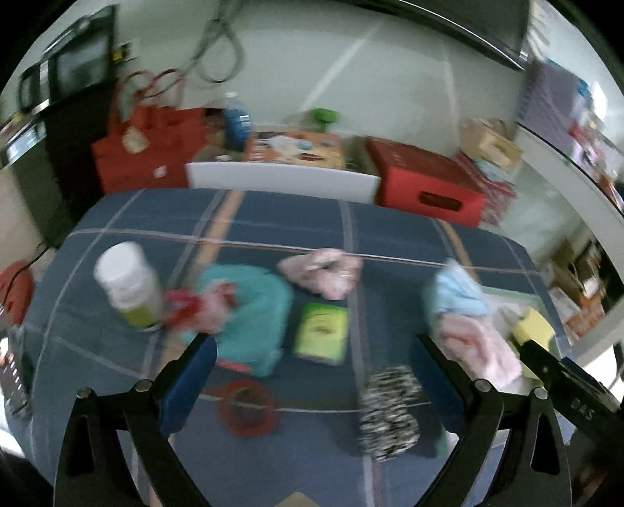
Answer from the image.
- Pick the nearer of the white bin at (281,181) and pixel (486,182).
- the white bin at (281,181)
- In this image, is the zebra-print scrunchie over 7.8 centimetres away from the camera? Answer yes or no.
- yes
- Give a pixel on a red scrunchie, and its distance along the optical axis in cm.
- (246,410), 19.9 centimetres
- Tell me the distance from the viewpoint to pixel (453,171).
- 59.4 centimetres
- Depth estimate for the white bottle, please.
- 17.8 centimetres
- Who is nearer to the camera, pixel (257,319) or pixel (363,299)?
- pixel (257,319)
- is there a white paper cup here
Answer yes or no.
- no
